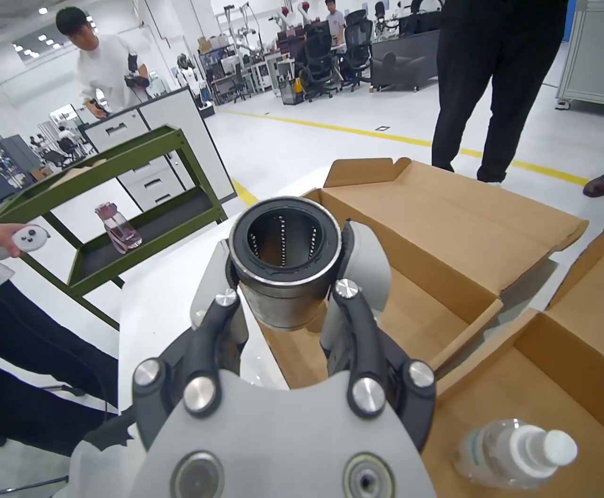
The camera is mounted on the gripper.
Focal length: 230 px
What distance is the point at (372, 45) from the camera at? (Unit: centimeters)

Roughly 268.6 centimeters.

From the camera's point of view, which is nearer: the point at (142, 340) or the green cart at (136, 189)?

The point at (142, 340).

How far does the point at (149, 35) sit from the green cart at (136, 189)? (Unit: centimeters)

Roughly 533.4 centimeters.

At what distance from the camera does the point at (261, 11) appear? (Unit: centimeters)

Roughly 464.7 centimeters.

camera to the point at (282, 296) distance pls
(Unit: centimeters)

Roughly 10.0 centimeters.

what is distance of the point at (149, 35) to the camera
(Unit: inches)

Roughly 179.1 inches.

